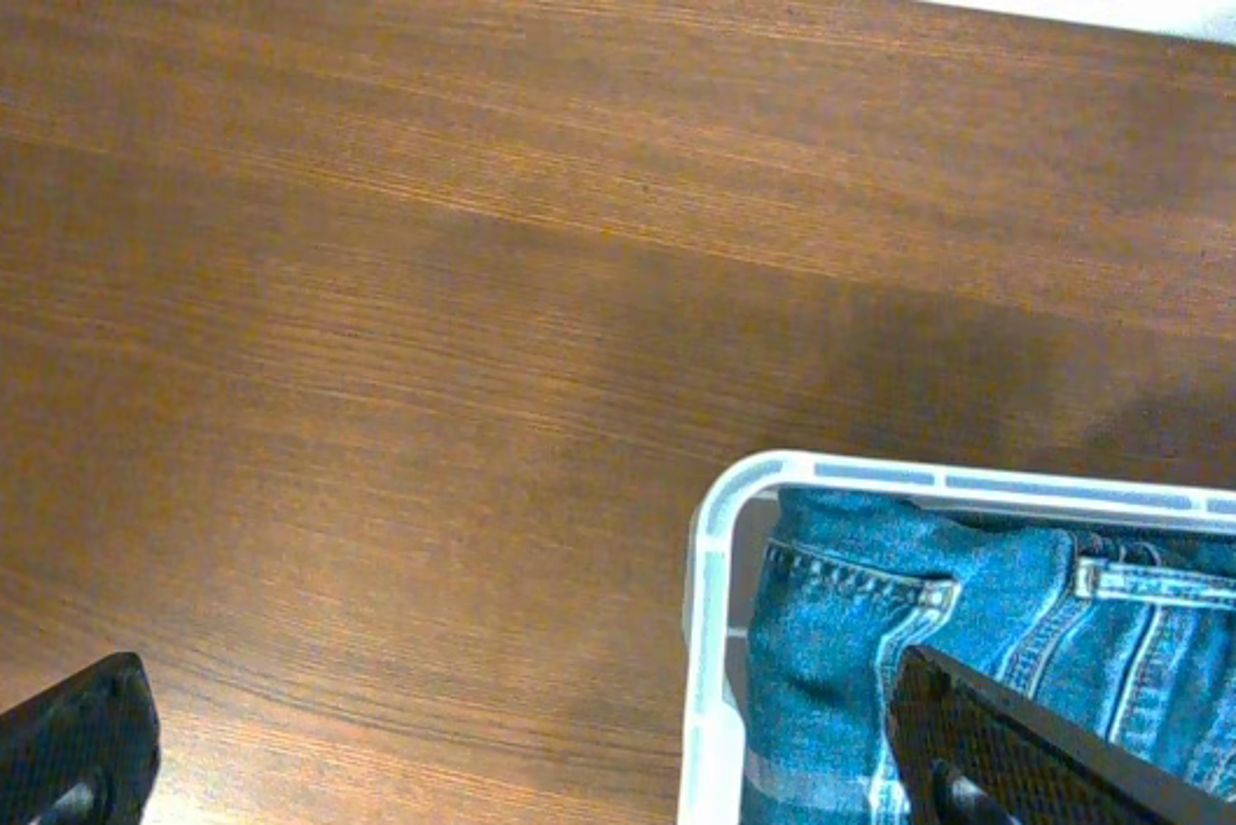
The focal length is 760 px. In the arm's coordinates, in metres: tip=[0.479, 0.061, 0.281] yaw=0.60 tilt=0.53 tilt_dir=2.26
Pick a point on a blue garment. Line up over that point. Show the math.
Blue garment: pixel (1115, 627)
Where the gripper would land: (554, 529)
Gap right in the image ≈ 0.198 m
Gap up in the image ≈ -0.024 m
Image right, in the arm's axes = (cos(yaw), sin(yaw)) = (cos(0.60), sin(0.60)) = (0.825, 0.565)
Image up, in the arm's axes = (-sin(yaw), cos(yaw)) = (-0.565, 0.825)
Move = gap right × image right + gap up × image up = 0.198 × (0.825, 0.565) + (-0.024) × (-0.565, 0.825) = (0.177, 0.092) m
Goal = tip + move = (0.479, 0.061) + (0.177, 0.092) = (0.656, 0.153) m
Distance to move = √(0.177² + 0.092²) = 0.199 m
Lined up before moving (within 0.02 m)? 0.199 ≥ 0.02, so no
